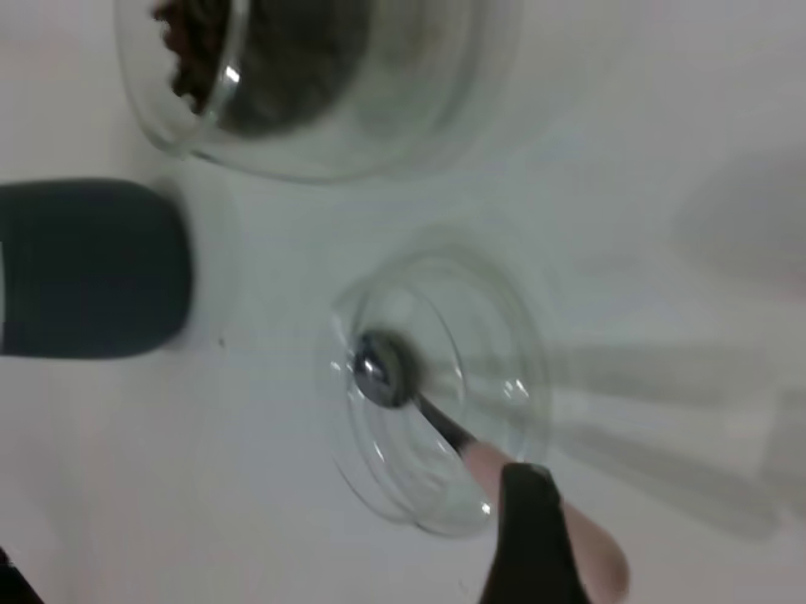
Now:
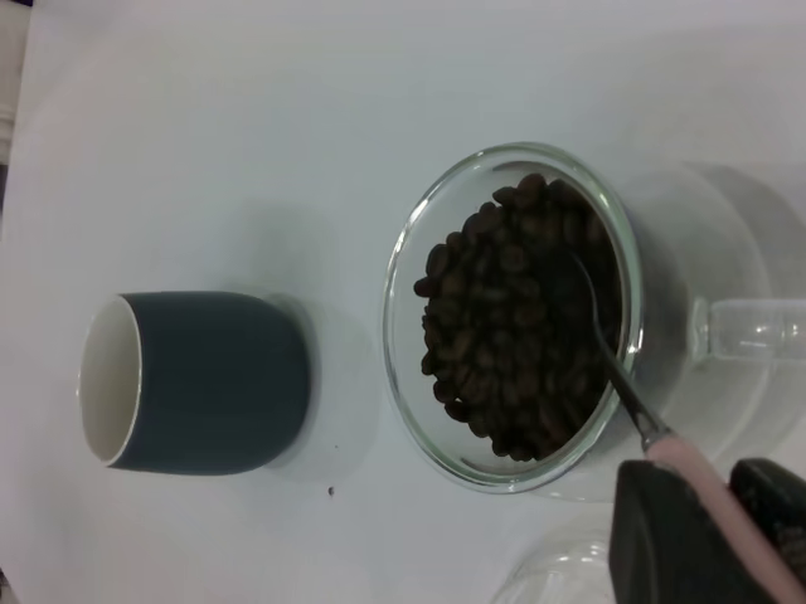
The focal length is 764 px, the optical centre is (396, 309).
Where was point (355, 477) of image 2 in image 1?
[235, 316]
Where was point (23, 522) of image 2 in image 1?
[25, 514]
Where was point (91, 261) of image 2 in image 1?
hidden
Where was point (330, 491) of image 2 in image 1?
[221, 343]
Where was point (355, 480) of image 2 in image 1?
[236, 319]
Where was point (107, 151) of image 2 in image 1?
[26, 130]
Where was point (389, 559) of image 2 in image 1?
[270, 377]
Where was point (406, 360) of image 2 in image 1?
[152, 91]
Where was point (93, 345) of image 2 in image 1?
out of view
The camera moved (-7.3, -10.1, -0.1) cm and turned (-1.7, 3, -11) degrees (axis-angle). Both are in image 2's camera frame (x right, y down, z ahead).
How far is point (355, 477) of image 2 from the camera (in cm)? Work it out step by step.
Same point in image 1: (235, 316)
Lens distortion: small
Without the rotation = (235, 316) rotated by (1.7, -3, 11) degrees = (197, 258)
Shift in y = 258 - 477 = -219 px
Pixels from centre = 258 - 309 = -51 px
Depth = (focal length * move down - pixels from centre * move ahead) / shift = (764 * (-10.1) - (-51) * (-0.1)) / (-219) = (-7716.4 - 5.1) / (-219) = -7721.5 / (-219) = 35.3 cm
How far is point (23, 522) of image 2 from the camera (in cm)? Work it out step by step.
Same point in image 1: (25, 514)
Lens distortion: small
Without the rotation = (25, 514) rotated by (1.7, -3, 11) degrees = (-54, 416)
Shift in y = 416 - 522 = -106 px
Pixels from centre = 416 - 309 = 107 px
Depth = (focal length * move down - pixels from centre * move ahead) / shift = (764 * (-10.1) - 107 * (-0.1)) / (-106) = (-7716.4 - (-10.7)) / (-106) = -7705.7 / (-106) = 72.7 cm
